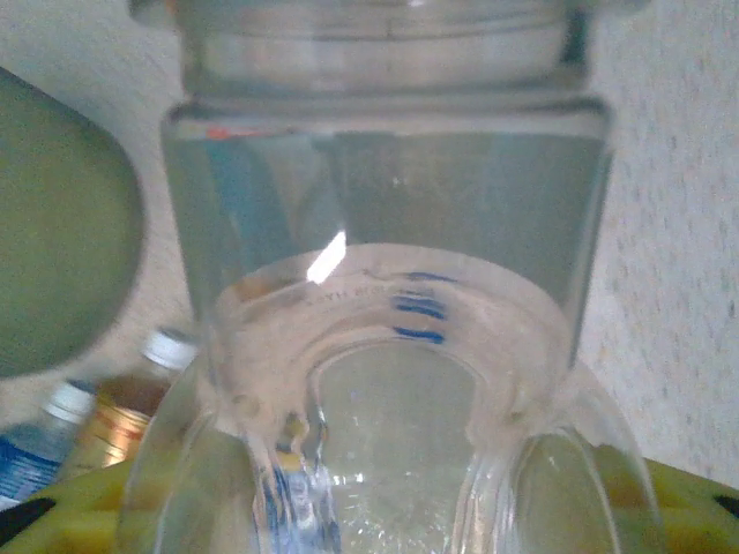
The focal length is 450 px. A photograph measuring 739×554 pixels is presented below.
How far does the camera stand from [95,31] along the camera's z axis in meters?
0.361

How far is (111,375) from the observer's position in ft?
1.086

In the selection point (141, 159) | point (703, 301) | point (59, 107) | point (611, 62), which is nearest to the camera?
point (703, 301)

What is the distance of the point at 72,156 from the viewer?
0.284 meters

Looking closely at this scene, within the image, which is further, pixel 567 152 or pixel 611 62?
pixel 567 152

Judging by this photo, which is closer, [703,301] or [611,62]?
[703,301]

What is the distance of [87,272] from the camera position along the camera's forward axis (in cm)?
28.6

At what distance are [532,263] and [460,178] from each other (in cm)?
7.6

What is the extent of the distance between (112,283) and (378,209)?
190 mm

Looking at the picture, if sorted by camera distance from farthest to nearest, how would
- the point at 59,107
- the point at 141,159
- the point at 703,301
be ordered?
the point at 141,159
the point at 59,107
the point at 703,301

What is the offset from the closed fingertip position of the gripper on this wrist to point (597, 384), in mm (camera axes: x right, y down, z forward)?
(129, 25, 165)

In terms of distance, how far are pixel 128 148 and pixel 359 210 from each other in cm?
19.1

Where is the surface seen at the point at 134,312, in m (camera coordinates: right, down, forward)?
(-0.174, 0.022, 0.331)

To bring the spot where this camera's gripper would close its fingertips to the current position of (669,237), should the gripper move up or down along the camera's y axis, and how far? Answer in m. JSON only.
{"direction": "up", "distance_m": 0.060}

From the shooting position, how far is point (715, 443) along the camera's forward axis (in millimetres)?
238

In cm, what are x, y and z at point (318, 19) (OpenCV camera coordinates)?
(-3.8, -18.7, 32.0)

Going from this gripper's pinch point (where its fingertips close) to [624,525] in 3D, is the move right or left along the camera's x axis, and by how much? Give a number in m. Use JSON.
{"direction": "right", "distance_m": 0.030}

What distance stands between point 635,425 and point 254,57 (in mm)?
340

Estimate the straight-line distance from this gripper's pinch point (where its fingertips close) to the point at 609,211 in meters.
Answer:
0.228

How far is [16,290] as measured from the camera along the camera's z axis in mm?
245

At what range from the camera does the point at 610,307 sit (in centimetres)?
25.5

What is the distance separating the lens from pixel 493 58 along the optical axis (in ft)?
1.050

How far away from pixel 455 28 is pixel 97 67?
0.925 ft

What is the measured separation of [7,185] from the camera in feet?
0.766

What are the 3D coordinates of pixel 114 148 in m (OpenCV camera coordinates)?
(-0.192, -0.100, 0.335)

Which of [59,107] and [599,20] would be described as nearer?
[599,20]

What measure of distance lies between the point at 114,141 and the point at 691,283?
39.9cm
